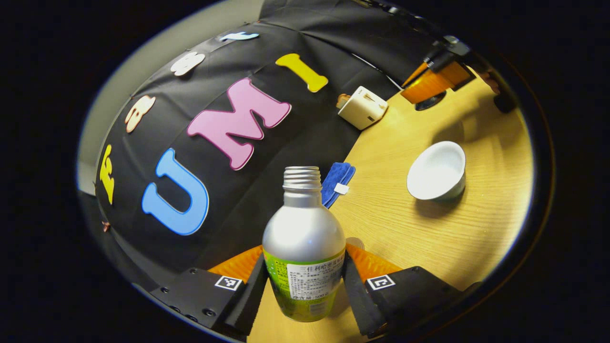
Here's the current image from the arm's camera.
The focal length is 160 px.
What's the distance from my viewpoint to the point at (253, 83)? 54.4cm
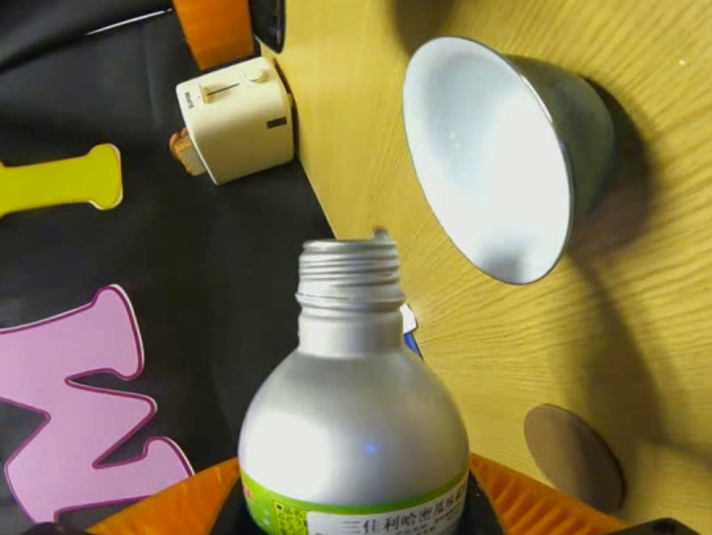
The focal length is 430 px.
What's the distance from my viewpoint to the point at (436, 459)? 9.3cm
